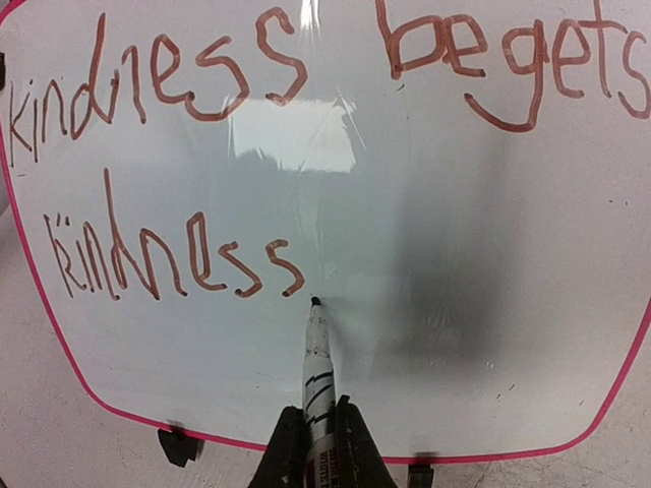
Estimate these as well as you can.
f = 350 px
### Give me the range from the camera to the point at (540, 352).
5.1 inches

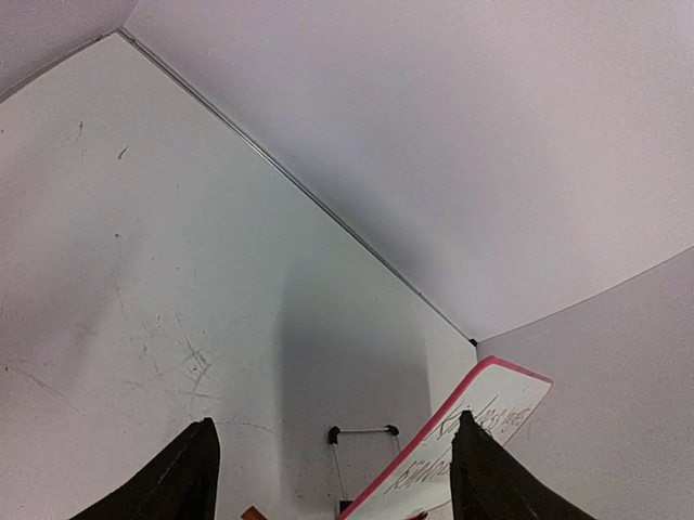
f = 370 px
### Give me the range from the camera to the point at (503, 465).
2.6 inches

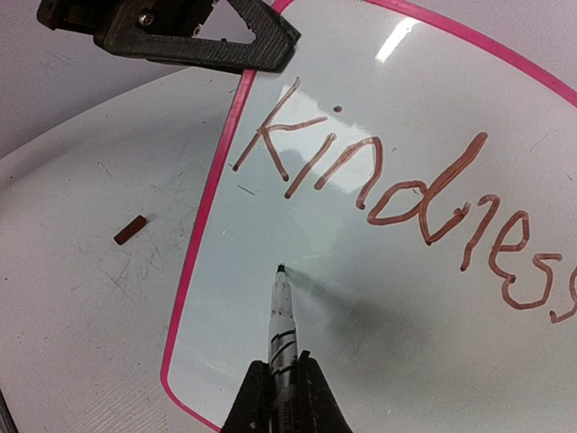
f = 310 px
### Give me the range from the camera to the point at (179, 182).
14.9 inches

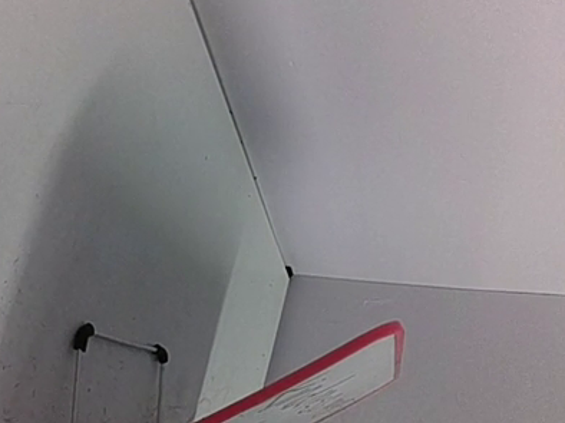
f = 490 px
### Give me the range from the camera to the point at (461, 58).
22.4 inches

